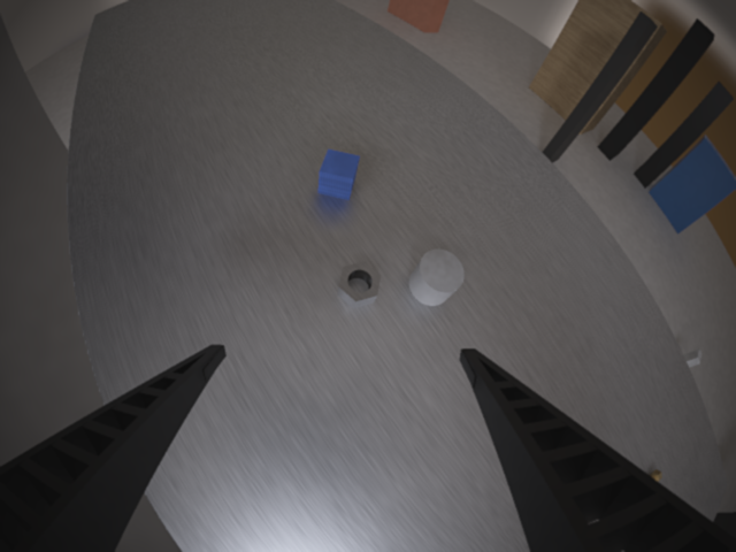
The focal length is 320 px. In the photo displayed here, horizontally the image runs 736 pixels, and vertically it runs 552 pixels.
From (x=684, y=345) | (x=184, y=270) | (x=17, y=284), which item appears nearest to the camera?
(x=184, y=270)

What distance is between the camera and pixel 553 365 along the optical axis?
0.219m

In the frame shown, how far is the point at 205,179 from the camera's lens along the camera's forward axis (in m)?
0.238

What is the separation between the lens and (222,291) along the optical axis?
202 millimetres

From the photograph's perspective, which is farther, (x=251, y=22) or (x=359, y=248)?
(x=251, y=22)

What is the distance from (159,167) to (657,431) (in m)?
0.555

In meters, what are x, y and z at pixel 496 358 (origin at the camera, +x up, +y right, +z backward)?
(-0.060, 0.093, -0.214)

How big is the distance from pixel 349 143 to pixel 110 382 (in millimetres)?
279

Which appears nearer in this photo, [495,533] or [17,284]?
[495,533]

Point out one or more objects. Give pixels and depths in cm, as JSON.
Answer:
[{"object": "cylinder", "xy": [436, 277], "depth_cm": 20.4}, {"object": "cube", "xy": [338, 174], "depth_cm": 22.7}]

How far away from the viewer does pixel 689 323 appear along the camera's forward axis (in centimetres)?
145.0

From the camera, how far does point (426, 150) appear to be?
0.293 meters

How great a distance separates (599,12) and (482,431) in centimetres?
278.6

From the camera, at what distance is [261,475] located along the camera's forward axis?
158 millimetres

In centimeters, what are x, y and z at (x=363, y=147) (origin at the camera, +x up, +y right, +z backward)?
(11.9, -0.4, -28.0)

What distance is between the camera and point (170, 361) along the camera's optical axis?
0.175 meters

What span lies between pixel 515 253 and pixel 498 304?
0.055m

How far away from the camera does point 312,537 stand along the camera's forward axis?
0.145 m
